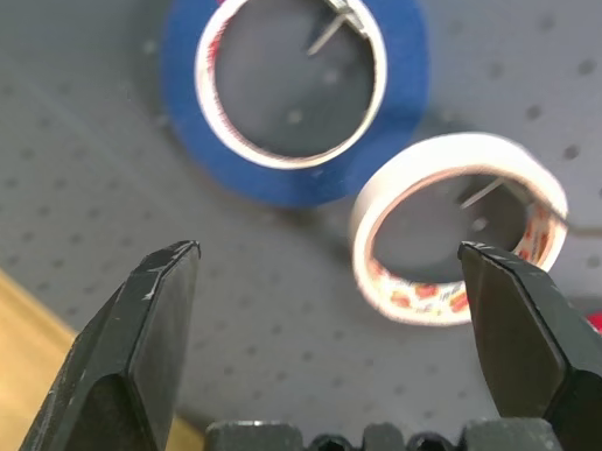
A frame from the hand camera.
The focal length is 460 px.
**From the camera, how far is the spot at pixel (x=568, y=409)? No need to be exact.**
The spot at pixel (x=568, y=409) sits about 0.08 meters away.

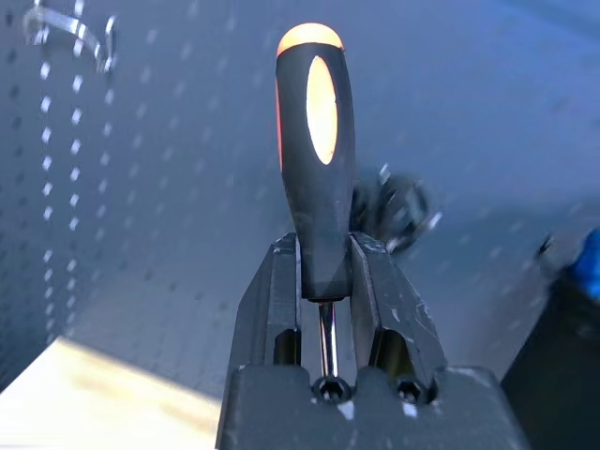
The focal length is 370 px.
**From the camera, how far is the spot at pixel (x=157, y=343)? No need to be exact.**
The spot at pixel (x=157, y=343) sits about 0.36 meters away.

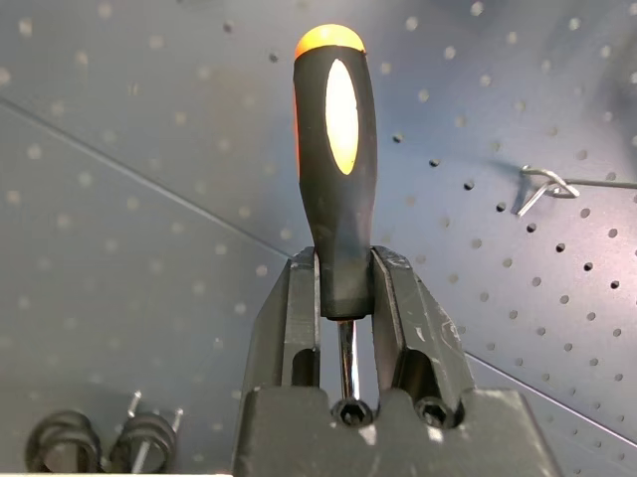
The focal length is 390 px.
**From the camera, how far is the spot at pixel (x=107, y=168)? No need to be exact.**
The spot at pixel (x=107, y=168) sits about 0.19 meters away.

